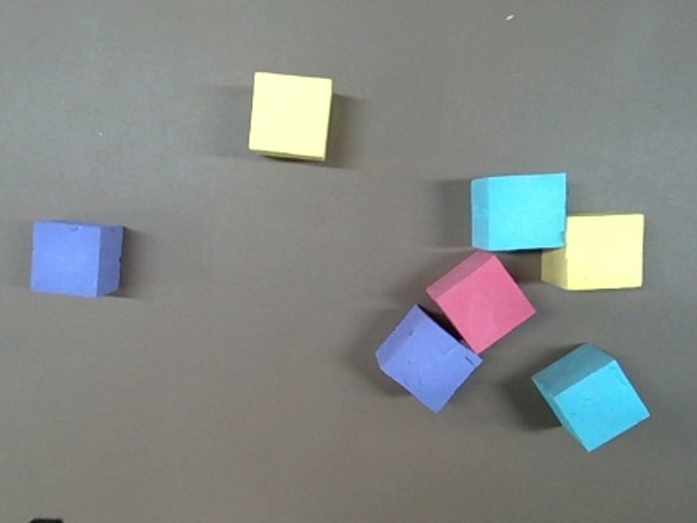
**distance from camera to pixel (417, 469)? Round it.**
60 cm

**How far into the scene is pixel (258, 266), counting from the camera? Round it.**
58 cm

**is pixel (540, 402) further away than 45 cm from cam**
yes

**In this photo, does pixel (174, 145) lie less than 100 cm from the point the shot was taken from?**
yes

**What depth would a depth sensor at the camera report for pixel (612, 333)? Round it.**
60 cm

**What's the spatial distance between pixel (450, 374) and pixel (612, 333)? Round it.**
17 cm

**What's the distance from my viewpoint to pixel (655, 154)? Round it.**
58 cm

